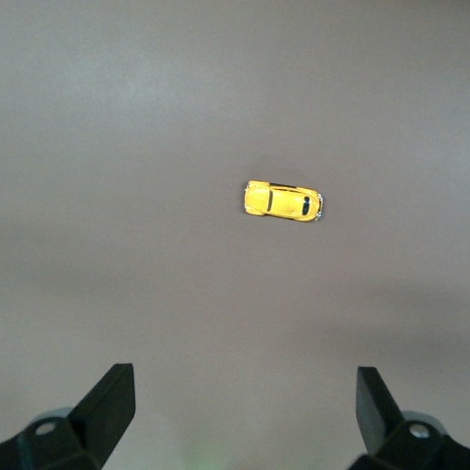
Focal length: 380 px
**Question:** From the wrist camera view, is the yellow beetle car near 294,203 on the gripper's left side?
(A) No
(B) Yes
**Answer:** (A) No

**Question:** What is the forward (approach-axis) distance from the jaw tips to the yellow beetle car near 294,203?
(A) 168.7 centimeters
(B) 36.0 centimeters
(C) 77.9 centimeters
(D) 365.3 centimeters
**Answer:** (B) 36.0 centimeters

